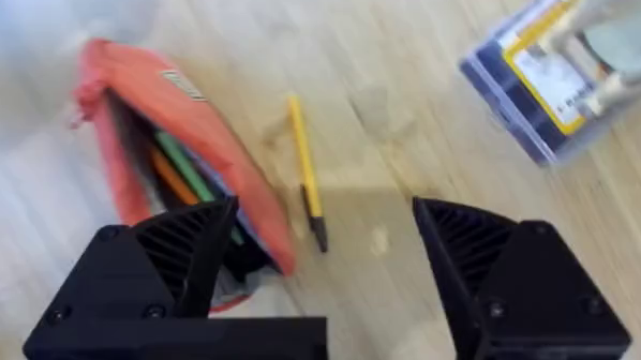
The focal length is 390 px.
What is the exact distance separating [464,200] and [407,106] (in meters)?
0.105

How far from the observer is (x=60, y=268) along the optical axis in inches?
13.64

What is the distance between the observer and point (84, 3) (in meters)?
0.346

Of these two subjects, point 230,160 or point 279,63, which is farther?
point 279,63

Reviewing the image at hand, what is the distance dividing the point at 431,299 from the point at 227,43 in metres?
0.304

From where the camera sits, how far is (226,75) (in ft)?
1.168

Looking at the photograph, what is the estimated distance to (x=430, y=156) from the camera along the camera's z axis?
0.370m

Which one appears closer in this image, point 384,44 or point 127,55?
point 127,55

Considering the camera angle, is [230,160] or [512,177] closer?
[230,160]

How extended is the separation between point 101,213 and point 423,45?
333 millimetres

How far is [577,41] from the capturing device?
1.094ft

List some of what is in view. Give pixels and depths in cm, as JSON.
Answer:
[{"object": "printed label", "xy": [558, 75], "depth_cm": 34.0}, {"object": "pouch", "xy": [179, 158], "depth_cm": 31.9}]

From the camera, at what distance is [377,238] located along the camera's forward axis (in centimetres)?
36.7

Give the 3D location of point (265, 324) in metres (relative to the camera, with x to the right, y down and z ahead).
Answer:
(-0.014, 0.038, 0.104)

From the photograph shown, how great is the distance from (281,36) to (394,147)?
0.147 m

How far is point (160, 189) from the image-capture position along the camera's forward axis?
332 millimetres

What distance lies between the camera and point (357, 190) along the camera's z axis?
36.5 cm

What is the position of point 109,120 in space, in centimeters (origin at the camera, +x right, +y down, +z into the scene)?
(-14.4, -4.1, 26.7)
